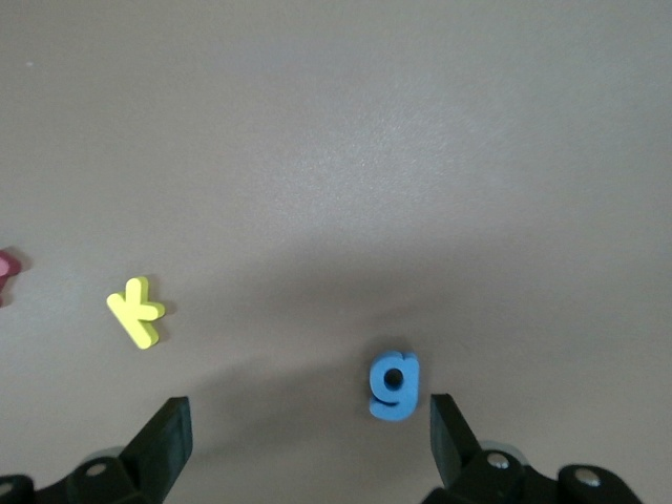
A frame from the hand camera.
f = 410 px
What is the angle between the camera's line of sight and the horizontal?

Roughly 84°.

